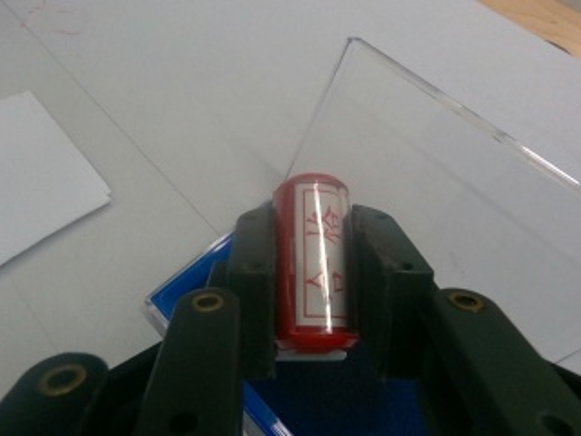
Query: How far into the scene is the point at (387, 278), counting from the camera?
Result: 76 mm.
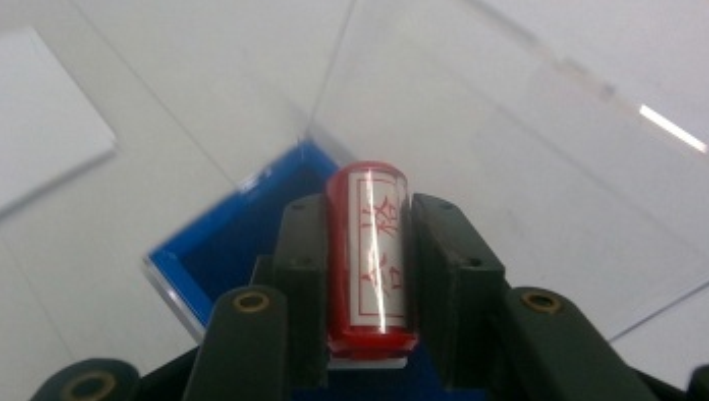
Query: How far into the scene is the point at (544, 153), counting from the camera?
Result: 221 mm.
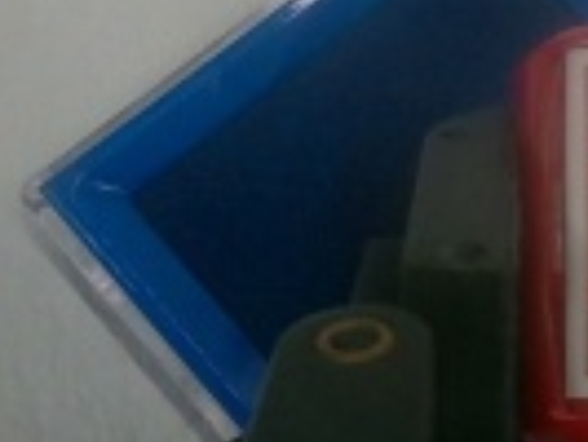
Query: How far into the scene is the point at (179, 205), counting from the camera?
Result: 135 mm.
